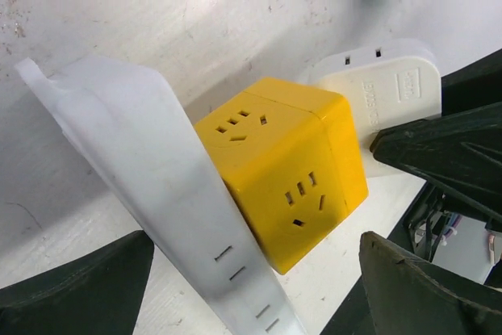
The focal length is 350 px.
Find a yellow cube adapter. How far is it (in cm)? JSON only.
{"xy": [279, 135], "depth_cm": 13.3}
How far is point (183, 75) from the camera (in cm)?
18.3
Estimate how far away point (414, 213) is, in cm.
42.5
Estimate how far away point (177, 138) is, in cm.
10.2
